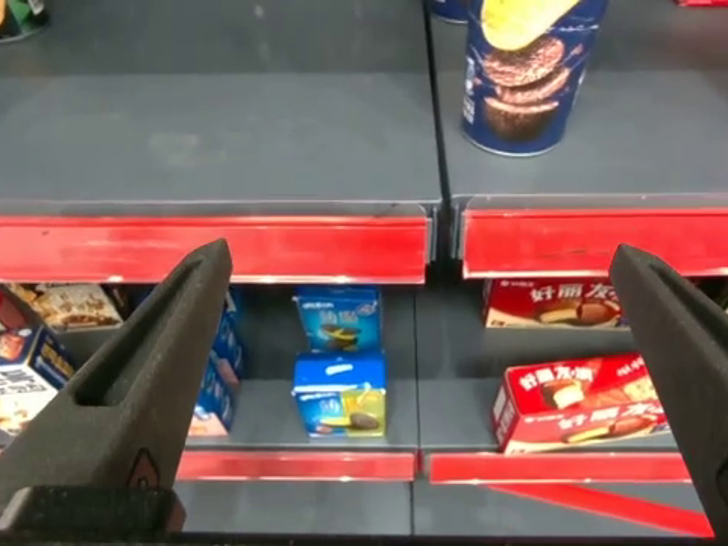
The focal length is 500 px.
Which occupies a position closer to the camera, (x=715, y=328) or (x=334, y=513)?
(x=715, y=328)

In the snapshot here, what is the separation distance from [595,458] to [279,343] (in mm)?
441

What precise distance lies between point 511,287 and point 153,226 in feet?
1.586

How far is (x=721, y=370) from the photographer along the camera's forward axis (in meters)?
0.081

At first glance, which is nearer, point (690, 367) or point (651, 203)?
point (690, 367)

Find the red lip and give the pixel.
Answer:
(173, 247)

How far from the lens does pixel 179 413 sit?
9.5cm

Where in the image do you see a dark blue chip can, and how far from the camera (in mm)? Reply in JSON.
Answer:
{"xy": [522, 76], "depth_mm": 256}

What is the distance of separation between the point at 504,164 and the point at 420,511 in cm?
83.2

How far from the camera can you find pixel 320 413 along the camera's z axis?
0.571 metres

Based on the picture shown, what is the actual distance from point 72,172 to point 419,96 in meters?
0.227

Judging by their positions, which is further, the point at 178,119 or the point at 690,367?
the point at 178,119

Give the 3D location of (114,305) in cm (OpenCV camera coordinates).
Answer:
(-35.1, 4.6, 71.3)

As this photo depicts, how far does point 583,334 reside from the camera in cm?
69.3

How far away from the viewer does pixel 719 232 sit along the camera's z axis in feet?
0.862

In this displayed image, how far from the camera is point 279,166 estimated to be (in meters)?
0.303

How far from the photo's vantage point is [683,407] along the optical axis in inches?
3.61

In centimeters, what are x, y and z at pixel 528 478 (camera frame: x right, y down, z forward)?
(20.7, 25.8, 60.9)

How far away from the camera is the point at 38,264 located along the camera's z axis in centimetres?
30.1
